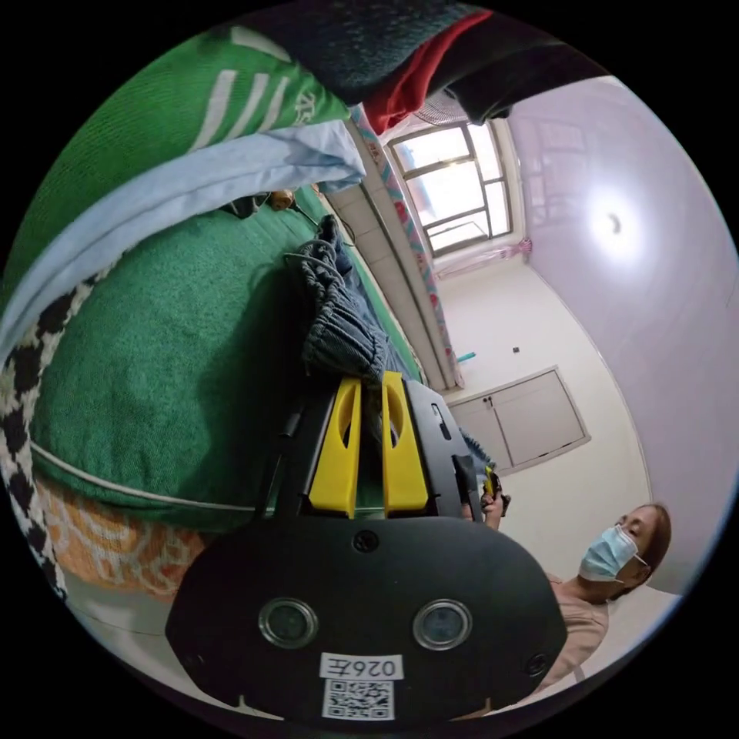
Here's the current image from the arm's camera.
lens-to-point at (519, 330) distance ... 2.90 meters
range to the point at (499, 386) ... 2.77 meters
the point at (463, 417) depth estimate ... 2.84 meters
